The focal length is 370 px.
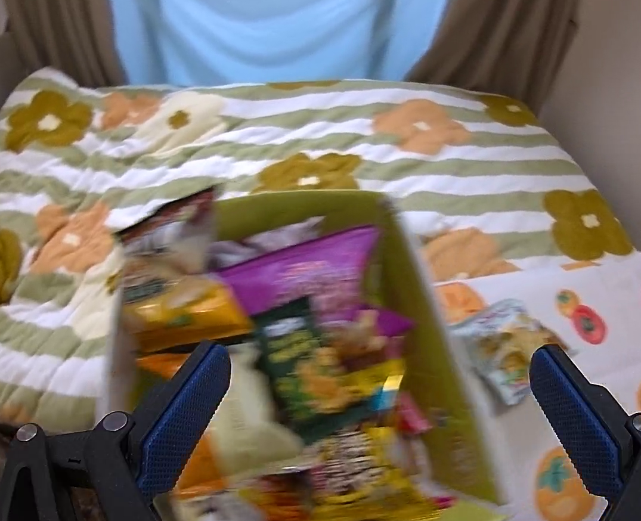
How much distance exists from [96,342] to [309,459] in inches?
19.58

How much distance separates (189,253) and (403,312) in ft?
0.649

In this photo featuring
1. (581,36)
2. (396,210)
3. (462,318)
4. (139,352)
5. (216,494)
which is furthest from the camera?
(581,36)

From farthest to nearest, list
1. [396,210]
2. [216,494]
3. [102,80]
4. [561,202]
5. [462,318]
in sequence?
[102,80] → [561,202] → [462,318] → [396,210] → [216,494]

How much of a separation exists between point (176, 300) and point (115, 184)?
29.70 inches

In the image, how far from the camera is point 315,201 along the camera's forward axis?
349 mm

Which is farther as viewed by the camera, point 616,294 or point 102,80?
point 102,80

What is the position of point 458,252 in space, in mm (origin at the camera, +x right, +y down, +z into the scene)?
(275, -15, 701)

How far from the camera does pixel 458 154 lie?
915 mm

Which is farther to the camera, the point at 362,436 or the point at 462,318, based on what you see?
the point at 462,318

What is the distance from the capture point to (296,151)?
2.943ft

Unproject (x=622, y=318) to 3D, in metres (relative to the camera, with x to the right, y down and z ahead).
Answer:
(0.424, 0.090, 0.389)

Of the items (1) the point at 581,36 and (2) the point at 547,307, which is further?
(1) the point at 581,36

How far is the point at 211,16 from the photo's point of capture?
1123 millimetres

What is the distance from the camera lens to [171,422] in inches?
3.15

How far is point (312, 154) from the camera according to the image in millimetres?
889

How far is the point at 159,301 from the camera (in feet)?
0.751

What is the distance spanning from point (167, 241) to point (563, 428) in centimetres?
23.6

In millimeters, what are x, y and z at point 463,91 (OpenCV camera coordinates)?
(499, -614, 1157)

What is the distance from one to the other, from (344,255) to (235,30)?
50.86 inches

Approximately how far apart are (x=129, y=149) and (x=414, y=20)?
3.754 ft

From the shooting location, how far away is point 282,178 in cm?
82.6

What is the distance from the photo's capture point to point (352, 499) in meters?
0.193
